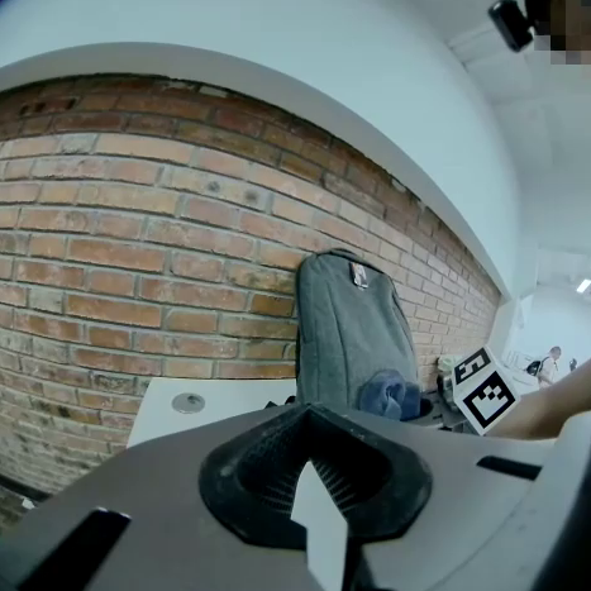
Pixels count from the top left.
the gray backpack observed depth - 33.3 cm
